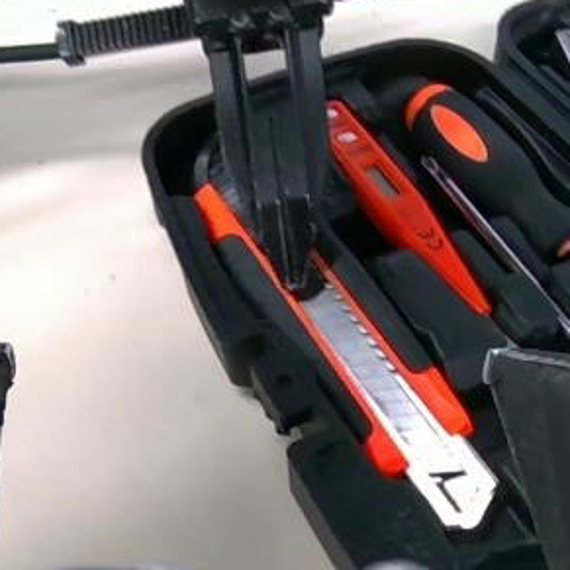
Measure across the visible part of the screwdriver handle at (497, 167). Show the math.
Real size: about 2.5 cm
Edges: (470, 197), (518, 145)
Size in pixels = sqrt((518 - 470)^2 + (197 - 145)^2) = 71 px
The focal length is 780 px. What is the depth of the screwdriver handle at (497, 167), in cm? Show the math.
Distance from the camera = focal length * real size / size in pixels = 780 * 2.5 / 71 = 27.5 cm
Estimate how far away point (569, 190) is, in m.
0.255
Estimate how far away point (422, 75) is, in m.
0.296
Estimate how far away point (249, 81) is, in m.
0.237
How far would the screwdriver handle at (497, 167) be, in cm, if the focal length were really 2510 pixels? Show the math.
Distance from the camera = focal length * real size / size in pixels = 2510 * 2.5 / 71 = 88.4 cm
